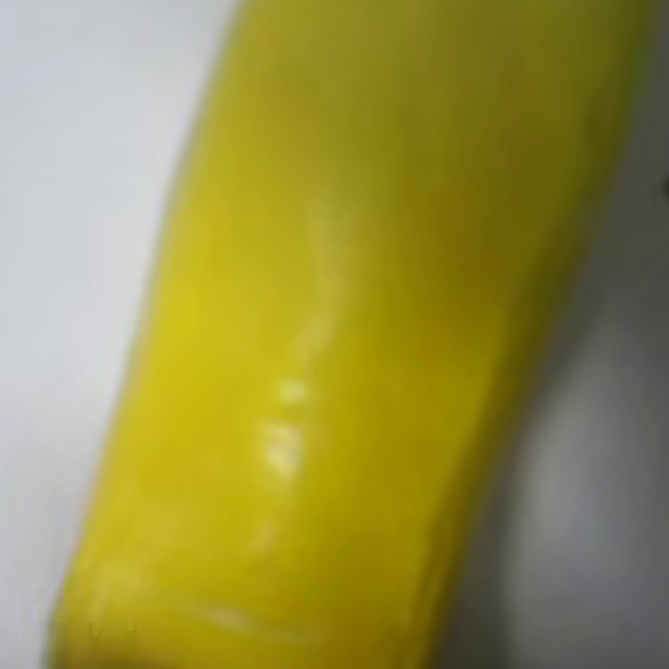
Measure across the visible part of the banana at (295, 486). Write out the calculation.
Actual span ≈ 3.0 cm
Opposite edges: (107, 446), (471, 524)
Span in the image = √((471 - 107)² + (524 - 446)²) = 372 px
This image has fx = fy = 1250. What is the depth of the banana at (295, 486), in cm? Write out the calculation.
Distance = focal length · actual span / span in the image = 1250 · 3.0 / 372 = 10.1 cm
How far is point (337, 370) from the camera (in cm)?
9.5
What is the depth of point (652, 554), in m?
0.107
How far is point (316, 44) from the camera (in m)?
0.093
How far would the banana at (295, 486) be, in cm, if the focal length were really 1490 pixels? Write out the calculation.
Distance = focal length · actual span / span in the image = 1490 · 3.0 / 372 = 12.0 cm
